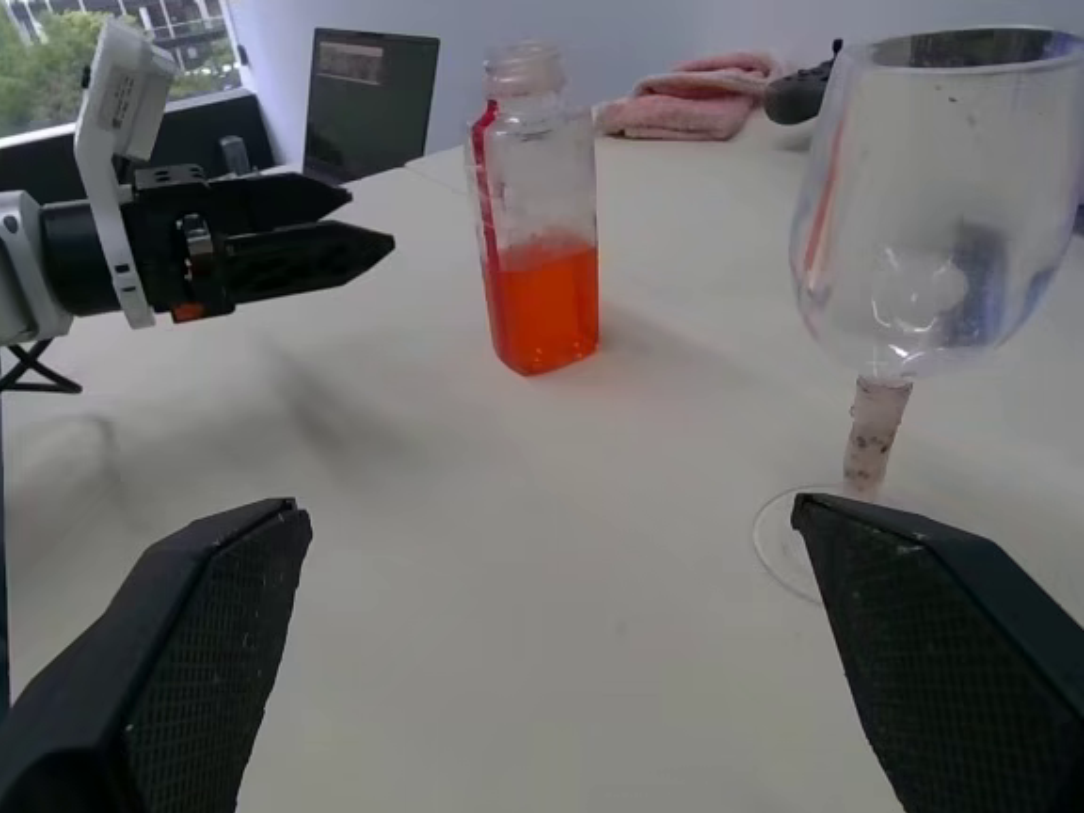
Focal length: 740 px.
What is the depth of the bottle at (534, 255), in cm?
35.6
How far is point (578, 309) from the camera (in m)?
0.40
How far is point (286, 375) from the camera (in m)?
0.44
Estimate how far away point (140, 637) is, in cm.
6.4
